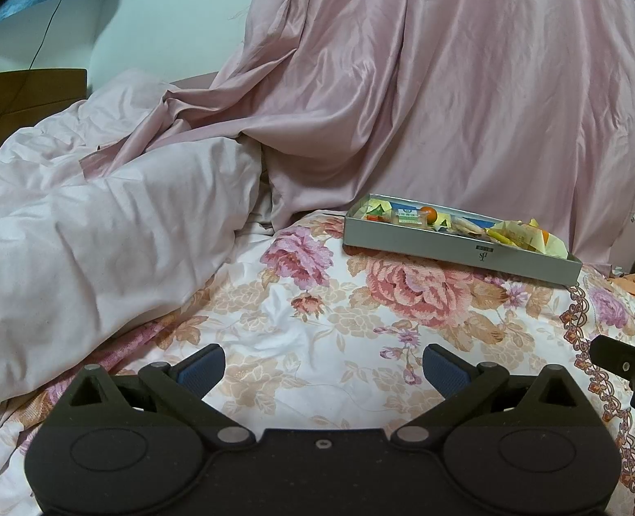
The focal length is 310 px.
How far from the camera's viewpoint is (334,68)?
54.9cm

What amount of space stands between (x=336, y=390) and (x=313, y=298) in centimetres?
15.5

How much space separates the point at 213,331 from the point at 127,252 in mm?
127

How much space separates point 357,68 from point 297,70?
0.403 ft

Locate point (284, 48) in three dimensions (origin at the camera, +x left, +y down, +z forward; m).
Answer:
(0.066, -0.416, 0.501)

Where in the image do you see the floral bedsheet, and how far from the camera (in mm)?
(296, 331), 324 mm

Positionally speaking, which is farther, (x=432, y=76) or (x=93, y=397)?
(x=432, y=76)

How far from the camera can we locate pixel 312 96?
0.551 meters

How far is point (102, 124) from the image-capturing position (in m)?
0.487

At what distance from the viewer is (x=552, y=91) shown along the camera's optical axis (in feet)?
1.528

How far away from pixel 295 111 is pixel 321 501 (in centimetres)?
61.4

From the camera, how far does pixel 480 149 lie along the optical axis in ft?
1.927

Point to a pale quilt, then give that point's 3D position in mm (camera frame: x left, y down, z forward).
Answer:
(108, 220), at (187, -36, 226)

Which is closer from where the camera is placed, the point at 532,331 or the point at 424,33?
the point at 532,331

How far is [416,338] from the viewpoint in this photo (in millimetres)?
335

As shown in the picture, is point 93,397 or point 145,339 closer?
point 93,397

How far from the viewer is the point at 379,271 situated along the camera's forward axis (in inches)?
16.08

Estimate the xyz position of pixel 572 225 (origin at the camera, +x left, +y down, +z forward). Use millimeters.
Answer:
(-687, -98, 611)

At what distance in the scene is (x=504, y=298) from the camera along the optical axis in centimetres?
36.1
